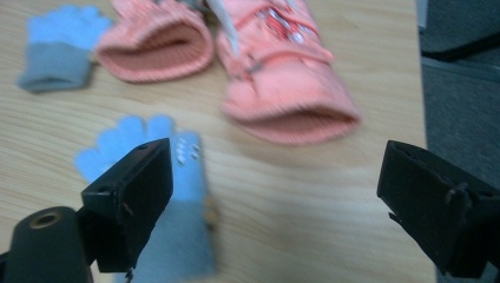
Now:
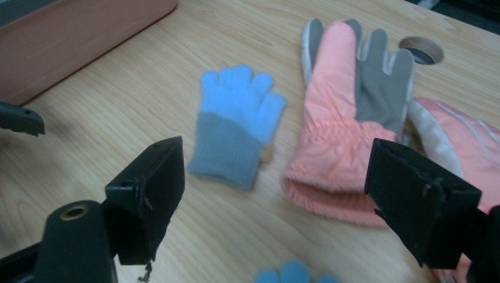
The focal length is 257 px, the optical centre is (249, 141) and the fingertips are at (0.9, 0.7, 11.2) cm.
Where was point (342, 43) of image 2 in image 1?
out of view
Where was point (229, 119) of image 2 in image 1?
[56, 43]
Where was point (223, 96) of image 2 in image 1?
[50, 29]
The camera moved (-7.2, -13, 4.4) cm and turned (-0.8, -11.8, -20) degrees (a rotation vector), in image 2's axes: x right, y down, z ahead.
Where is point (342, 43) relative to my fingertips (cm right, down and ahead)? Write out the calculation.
In image 1: out of view, so can't triangulate
Estimated depth ≈ 22.3 cm
Right of the camera = (x - centre x) · depth / focal length = (342 - 249) · 22.3 / 257 = 8.1 cm
Down from the camera = (y - centre y) · depth / focal length = (43 - 141) · 22.3 / 257 = -8.5 cm
Offset = (right, down, depth) - fingertips = (8.1, -8.5, 22.3) - (0.9, 0.7, 11.2) = (7.2, -9.2, 11.1) cm
Is that point where the fingertips would close? no
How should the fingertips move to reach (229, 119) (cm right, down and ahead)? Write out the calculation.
In image 1: (56, 43)
Lens distortion: small
Corrected for the turn = (56, 43) rotated by (0.8, 11.8, 20) degrees = (166, 4)
Parallax in y = 4 - 119 = -115 px
Pixels from centre = 4 - 141 = -137 px
Depth = (focal length · move down - pixels from centre · move ahead) / parallax = (257 · (-13) - (-137) · 4.4) / (-115) = (-3341 - (-602.8)) / (-115) = -2738.2 / (-115) = 23.8 cm
Right of the camera = (x - centre x) · depth / focal length = (229 - 249) · 23.8 / 257 = -1.9 cm
Down from the camera = (y - centre y) · depth / focal length = (119 - 141) · 23.8 / 257 = -2.0 cm
Offset = (right, down, depth) - fingertips = (-1.9, -2.0, 23.8) - (0.9, 0.7, 11.2) = (-2.8, -2.7, 12.6) cm
Is that point where the fingertips would close? no
